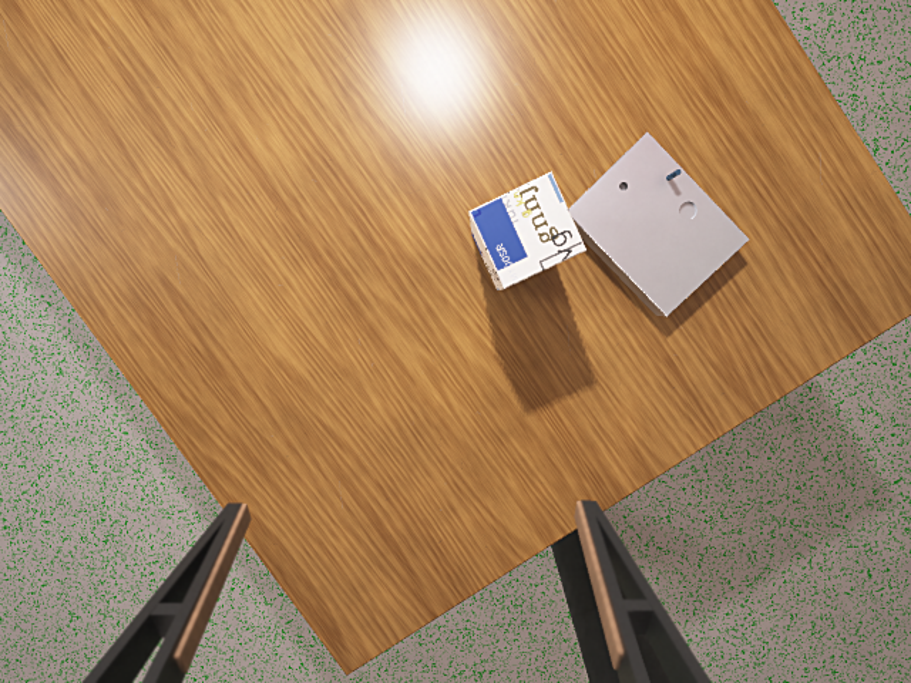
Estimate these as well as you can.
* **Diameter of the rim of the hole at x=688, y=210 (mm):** 14 millimetres
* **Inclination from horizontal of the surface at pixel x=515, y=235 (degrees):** 0°
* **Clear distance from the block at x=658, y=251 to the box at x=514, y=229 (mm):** 19 millimetres
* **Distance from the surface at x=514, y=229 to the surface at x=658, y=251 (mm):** 153 millimetres
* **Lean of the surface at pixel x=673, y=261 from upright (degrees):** 90°
